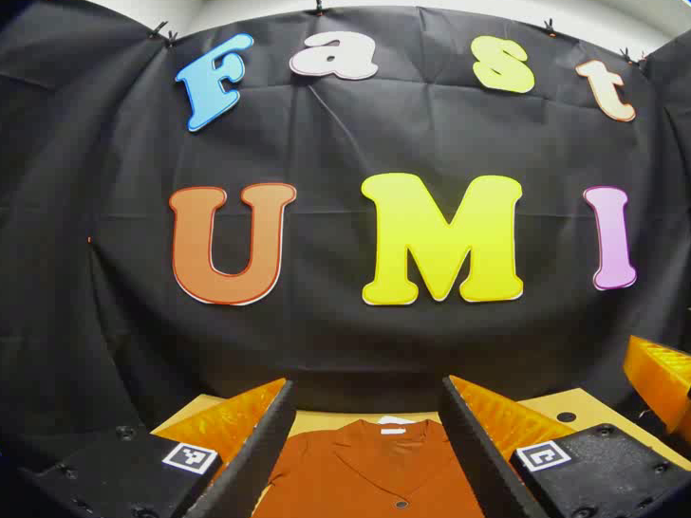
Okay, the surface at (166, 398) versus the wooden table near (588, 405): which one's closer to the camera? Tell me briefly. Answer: Going with the wooden table near (588, 405).
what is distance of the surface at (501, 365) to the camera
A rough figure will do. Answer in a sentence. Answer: It's about 60 cm away.
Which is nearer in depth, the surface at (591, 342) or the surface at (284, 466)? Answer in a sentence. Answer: It's the surface at (284, 466).
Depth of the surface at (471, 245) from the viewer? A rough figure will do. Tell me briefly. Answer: 59 cm or so.
